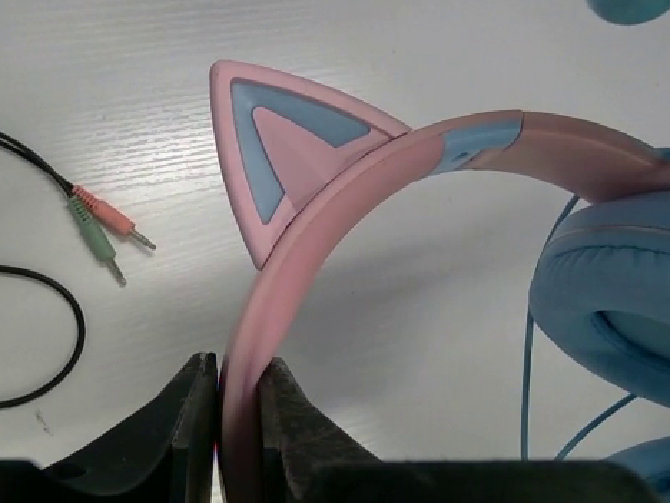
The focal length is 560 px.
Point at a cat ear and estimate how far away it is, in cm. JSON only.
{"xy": [289, 132], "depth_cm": 13.9}
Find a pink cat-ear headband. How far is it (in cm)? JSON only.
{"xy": [311, 156], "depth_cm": 13.9}
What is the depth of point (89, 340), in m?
0.264
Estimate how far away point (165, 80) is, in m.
0.278
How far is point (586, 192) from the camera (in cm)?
16.1
